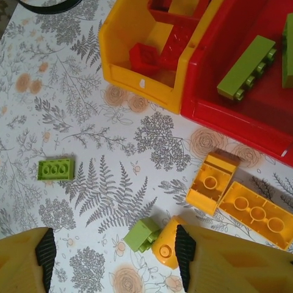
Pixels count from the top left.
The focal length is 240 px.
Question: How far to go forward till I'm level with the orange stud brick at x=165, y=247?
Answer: 107 mm

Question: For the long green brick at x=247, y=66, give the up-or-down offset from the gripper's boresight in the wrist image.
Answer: up: 44 mm

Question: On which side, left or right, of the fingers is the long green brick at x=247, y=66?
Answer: right

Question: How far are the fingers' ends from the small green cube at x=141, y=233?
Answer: 178 mm

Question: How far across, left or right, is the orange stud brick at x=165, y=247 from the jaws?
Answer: right: 54 mm

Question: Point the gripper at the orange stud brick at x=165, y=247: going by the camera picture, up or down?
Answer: down

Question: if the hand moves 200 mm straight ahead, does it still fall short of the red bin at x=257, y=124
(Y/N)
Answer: N

